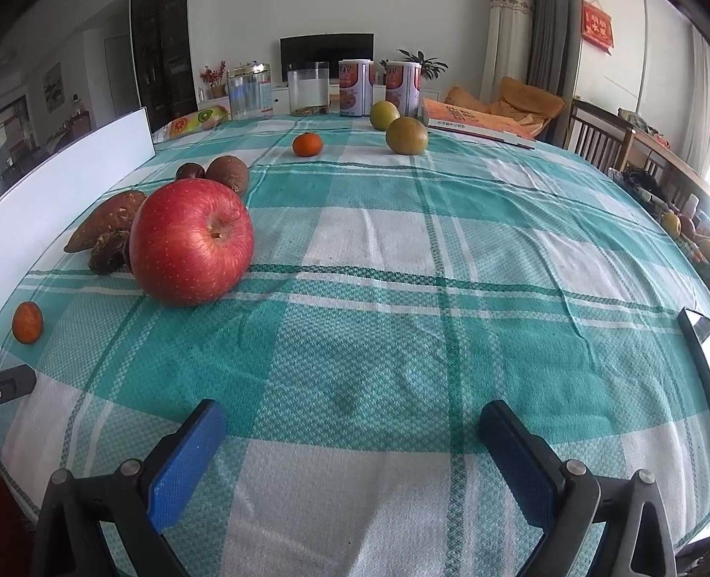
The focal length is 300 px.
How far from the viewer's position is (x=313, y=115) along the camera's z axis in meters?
0.527

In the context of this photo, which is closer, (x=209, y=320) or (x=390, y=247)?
(x=209, y=320)

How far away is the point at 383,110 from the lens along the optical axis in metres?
0.406

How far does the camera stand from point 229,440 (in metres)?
0.098

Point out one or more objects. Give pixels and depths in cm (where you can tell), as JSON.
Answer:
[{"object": "orange book", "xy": [474, 122], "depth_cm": 45.0}, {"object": "apple", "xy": [192, 243], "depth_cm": 11.7}, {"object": "phone", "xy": [709, 372]}]

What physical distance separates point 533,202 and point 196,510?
346 millimetres

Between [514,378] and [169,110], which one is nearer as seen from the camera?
[514,378]

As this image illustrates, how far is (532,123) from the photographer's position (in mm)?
1388

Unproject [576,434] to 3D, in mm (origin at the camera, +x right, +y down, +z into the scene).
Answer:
(101, 63, 95)

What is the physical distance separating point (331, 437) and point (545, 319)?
0.131 m

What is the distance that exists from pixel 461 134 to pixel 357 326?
1.518ft

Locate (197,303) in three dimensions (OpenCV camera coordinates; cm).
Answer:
(-7.8, 0.6, 13.3)

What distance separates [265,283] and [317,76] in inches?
20.82

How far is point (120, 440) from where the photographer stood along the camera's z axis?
0.088m

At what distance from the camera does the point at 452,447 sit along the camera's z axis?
97mm

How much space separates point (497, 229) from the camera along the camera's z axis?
0.213 meters

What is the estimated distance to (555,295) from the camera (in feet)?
0.524
